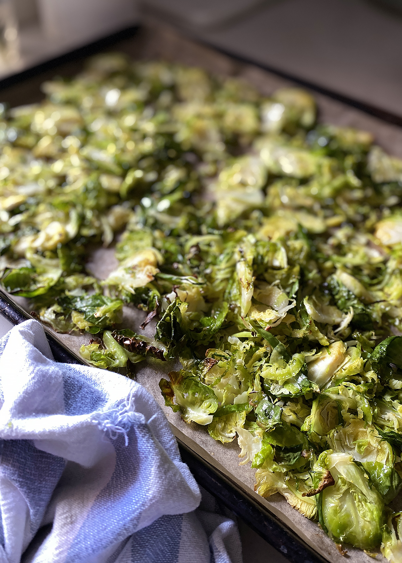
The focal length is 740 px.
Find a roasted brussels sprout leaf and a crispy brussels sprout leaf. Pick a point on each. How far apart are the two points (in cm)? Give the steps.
Roasted brussels sprout leaf: pixel (189, 397), depth ~ 29.4 cm
Crispy brussels sprout leaf: pixel (351, 504), depth ~ 26.7 cm
Offset in the image plane ~ 6.8 cm
Depth offset = 29.4 - 26.7 = 2.7 cm
Straight-line distance = sqrt(offset in the image plane**2 + depth offset**2) = sqrt(6.8**2 + 2.7**2) = 7.3 cm
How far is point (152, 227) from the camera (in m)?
0.373
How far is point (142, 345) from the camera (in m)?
0.306
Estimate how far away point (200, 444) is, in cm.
28.8
